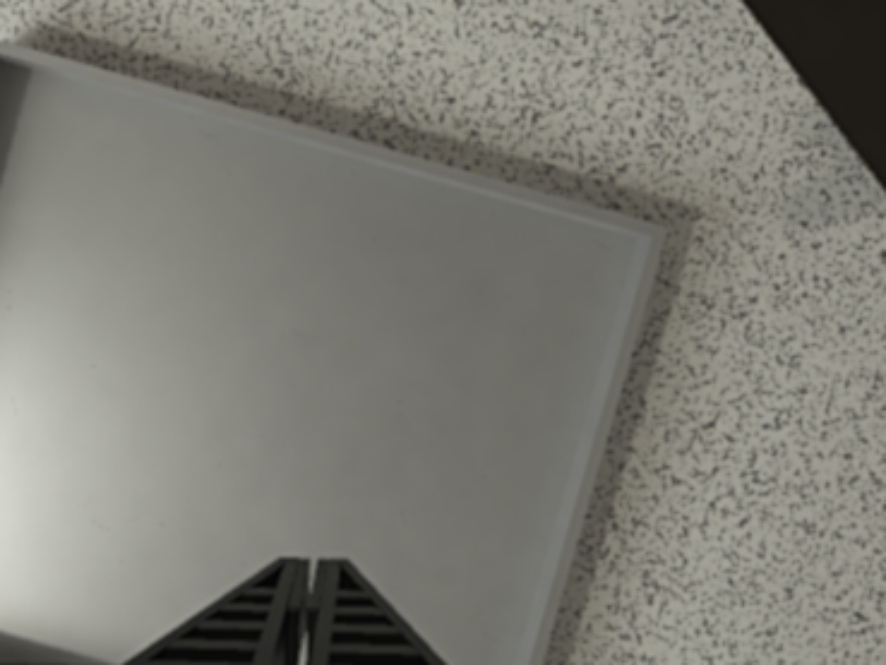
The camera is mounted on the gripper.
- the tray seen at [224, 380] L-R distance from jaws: Left by 5 cm.
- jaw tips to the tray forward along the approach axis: 19 cm.
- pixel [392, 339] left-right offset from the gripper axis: Right by 2 cm.
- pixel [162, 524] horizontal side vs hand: Left.
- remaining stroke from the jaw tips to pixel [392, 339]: 19 cm.
